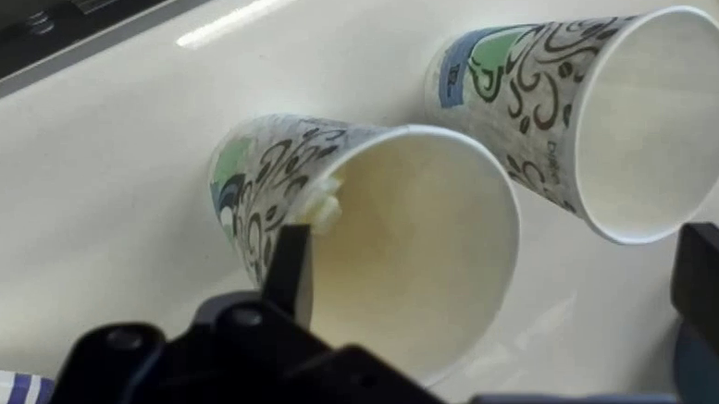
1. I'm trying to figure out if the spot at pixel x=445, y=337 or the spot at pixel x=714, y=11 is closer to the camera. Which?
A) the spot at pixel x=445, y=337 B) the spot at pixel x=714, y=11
A) the spot at pixel x=445, y=337
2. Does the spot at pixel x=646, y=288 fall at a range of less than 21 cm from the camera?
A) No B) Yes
A) No
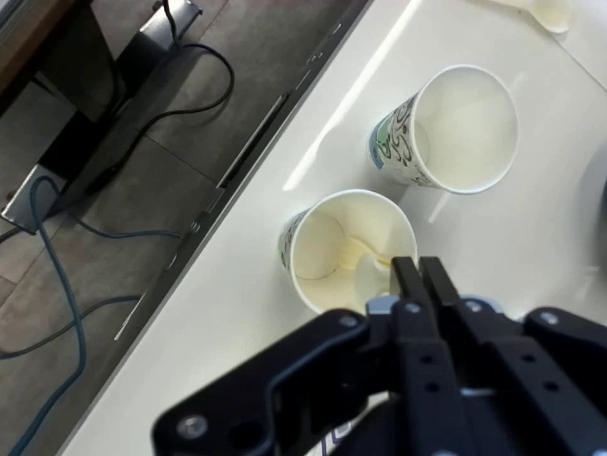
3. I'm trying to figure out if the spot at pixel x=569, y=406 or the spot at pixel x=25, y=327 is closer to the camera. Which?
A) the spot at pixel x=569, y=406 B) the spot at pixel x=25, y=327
A) the spot at pixel x=569, y=406
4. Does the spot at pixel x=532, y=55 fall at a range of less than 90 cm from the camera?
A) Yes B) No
A) Yes
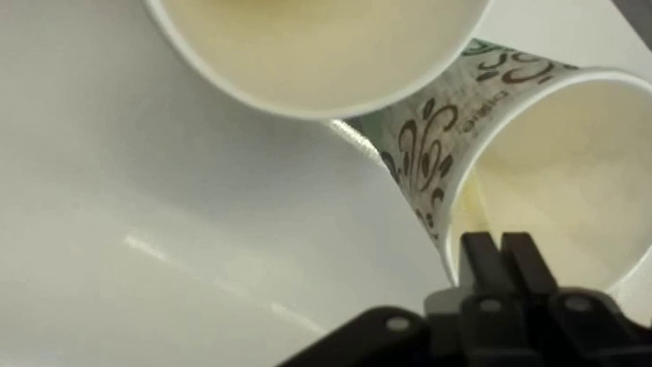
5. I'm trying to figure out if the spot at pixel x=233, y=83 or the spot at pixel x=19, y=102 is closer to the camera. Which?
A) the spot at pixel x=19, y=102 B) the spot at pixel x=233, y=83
B) the spot at pixel x=233, y=83
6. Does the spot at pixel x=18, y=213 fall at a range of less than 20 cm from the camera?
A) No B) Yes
A) No
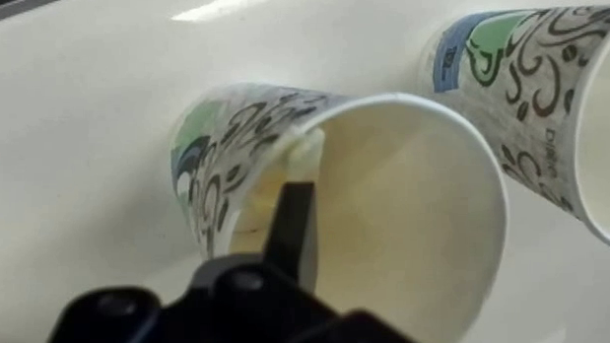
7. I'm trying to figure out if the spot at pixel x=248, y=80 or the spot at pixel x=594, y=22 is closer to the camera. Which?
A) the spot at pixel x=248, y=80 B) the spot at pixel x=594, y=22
B) the spot at pixel x=594, y=22
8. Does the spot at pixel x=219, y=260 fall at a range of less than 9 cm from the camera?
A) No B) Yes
A) No
